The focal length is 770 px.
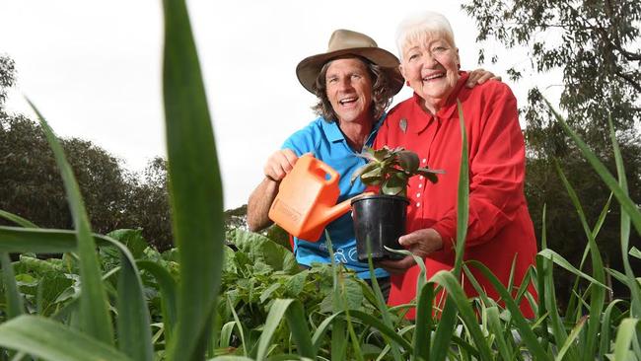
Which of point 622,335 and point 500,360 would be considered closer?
point 622,335

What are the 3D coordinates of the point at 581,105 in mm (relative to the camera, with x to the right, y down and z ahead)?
(5742, -1661, 17047)

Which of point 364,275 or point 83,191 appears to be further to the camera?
point 83,191

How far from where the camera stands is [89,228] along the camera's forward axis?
1.18 feet

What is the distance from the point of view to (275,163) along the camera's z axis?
347 cm

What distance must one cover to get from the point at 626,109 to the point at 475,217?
15764 mm

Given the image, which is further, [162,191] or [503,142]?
[162,191]

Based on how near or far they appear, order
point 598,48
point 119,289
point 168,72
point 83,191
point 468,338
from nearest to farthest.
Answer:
1. point 168,72
2. point 119,289
3. point 468,338
4. point 598,48
5. point 83,191

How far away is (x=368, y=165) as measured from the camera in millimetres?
2756

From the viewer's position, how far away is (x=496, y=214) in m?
2.87

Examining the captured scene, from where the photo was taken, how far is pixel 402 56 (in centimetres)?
352

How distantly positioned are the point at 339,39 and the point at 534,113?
47.0ft

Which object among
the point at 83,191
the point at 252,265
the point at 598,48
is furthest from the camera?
the point at 83,191

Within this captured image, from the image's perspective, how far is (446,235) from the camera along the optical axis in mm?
2732

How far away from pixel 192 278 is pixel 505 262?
9.55ft

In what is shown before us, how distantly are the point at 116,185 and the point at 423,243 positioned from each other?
2922 centimetres

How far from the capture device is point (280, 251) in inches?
91.5

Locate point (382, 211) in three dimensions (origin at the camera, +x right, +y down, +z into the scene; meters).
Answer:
(0.21, 0.11, 2.64)

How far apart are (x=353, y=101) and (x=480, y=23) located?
54.5 feet

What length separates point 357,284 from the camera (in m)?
1.48

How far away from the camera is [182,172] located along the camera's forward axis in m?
0.25

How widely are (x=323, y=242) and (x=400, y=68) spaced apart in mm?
881

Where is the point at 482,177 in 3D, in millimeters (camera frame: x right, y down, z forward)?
(613, -13, 2928)
